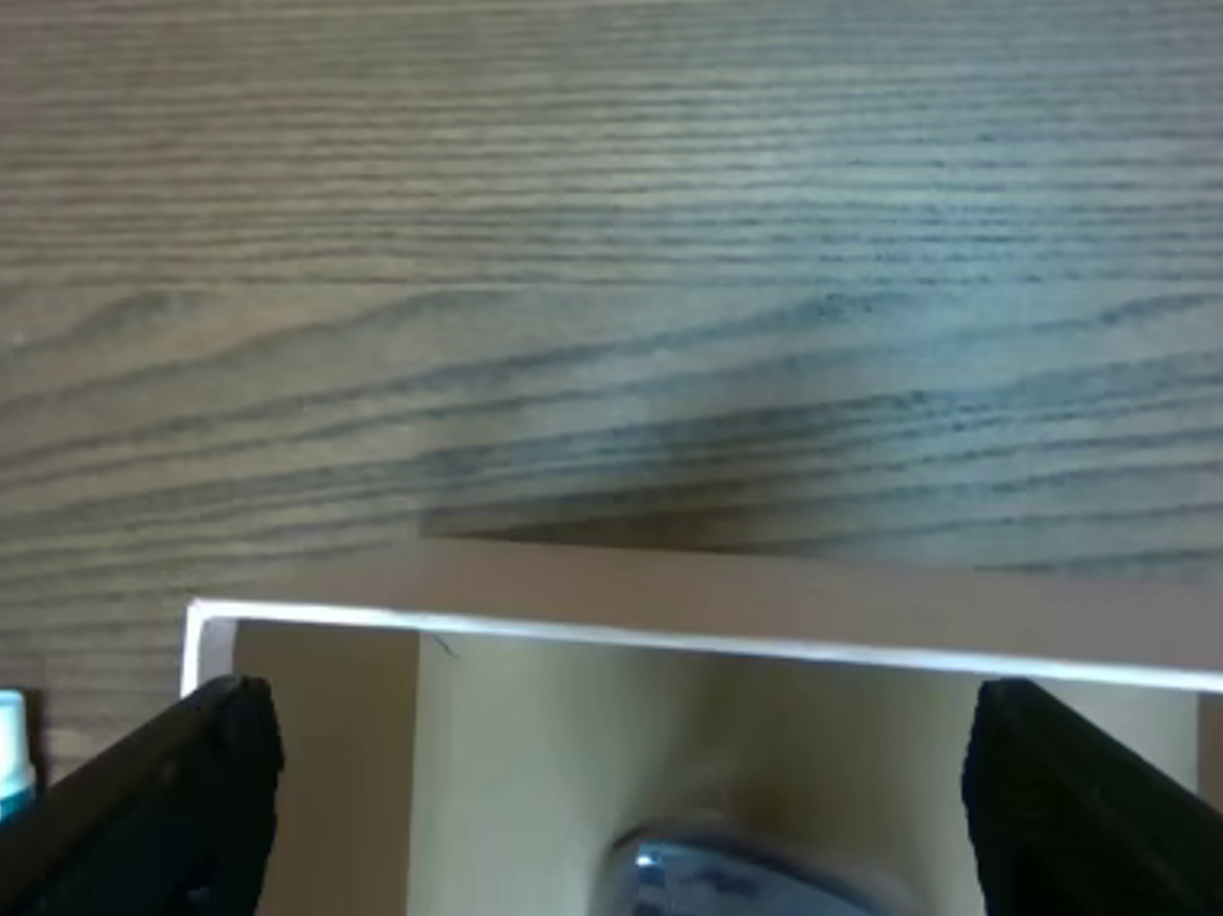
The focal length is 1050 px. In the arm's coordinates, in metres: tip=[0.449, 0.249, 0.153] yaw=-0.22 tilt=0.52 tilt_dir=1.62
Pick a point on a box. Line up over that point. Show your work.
Box: at (537, 695)
Going straight down, the gripper lands at: (668, 616)
Error right in the image ≈ -0.041 m
Error up in the image ≈ -0.037 m
Image right, in the arm's axes = (cos(yaw), sin(yaw)) = (cos(-0.22), sin(-0.22)) = (0.976, -0.218)
Image up, in the arm's axes = (-sin(yaw), cos(yaw)) = (0.218, 0.976)
Move = error right × image right + error up × image up = -0.041 × (0.976, -0.218) + (-0.037) × (0.218, 0.976) = (-0.048, -0.027) m
New position = tip + move = (0.449, 0.249) + (-0.048, -0.027) = (0.401, 0.222) m
Distance to move = √((-0.048)² + (-0.027)²) = 0.055 m
Lined up before the move (within 0.02 m)? 0.055 ≥ 0.02, so no
